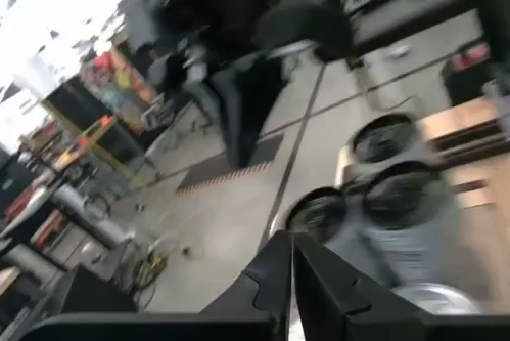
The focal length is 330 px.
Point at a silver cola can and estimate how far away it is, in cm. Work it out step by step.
Position in the image: (412, 210)
Edge pixels: (374, 244), (458, 204)
Apparent size = sqrt((458 - 374)^2 + (244 - 204)^2) = 93 px
Real size: about 5.0 cm
Depth = focal length * real size / apparent size = 330 * 5.0 / 93 = 17.7 cm
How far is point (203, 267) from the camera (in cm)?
235.7
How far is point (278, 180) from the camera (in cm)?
258.2
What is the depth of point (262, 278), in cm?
7.1
